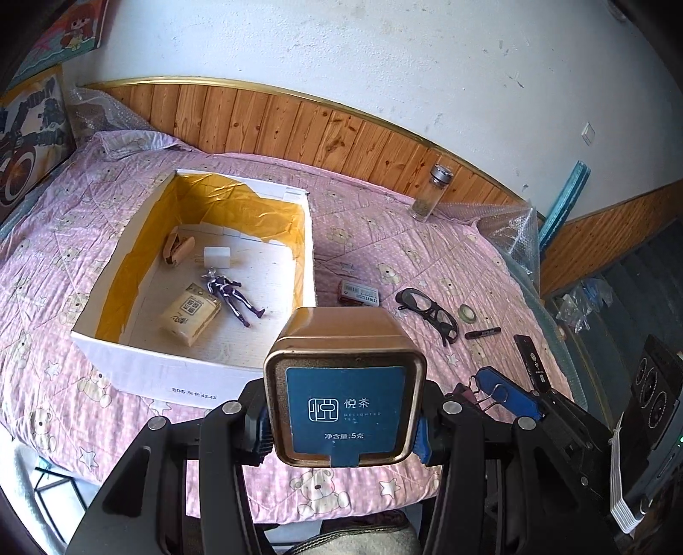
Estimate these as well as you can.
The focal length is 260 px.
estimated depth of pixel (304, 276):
30.1 cm.
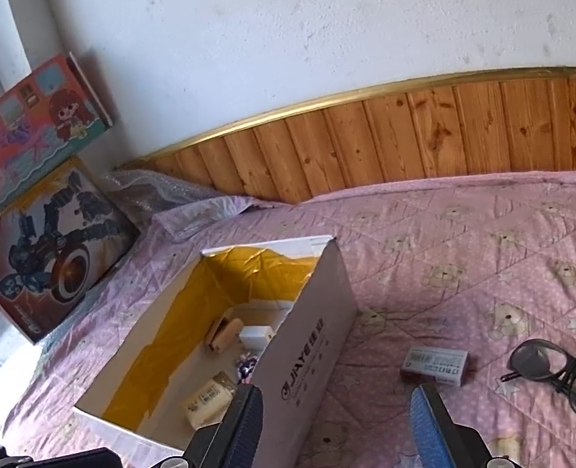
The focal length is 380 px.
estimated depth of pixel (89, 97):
98.4 cm.
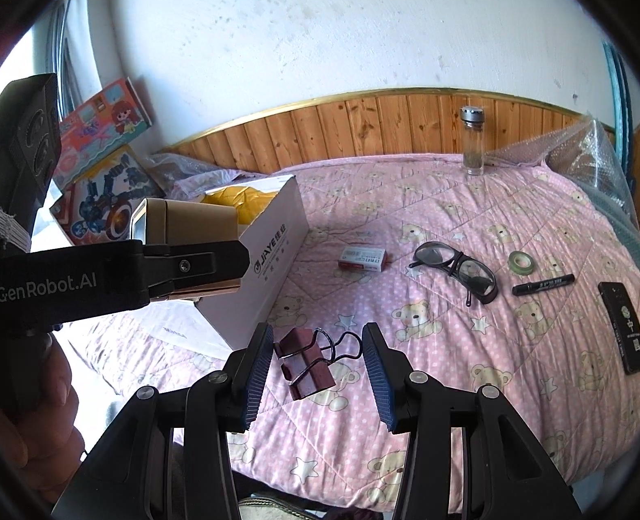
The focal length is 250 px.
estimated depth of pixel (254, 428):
22.2 cm.
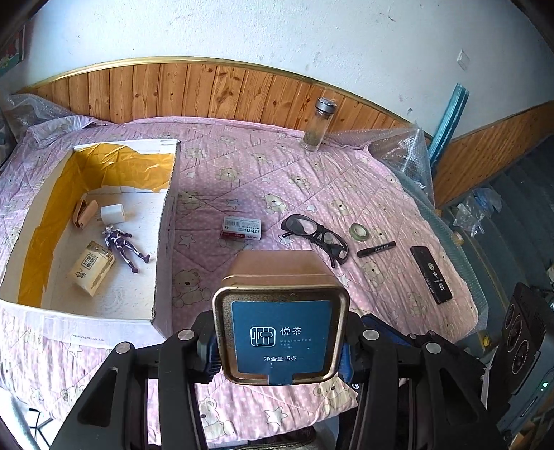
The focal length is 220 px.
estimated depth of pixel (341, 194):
58.0 cm.
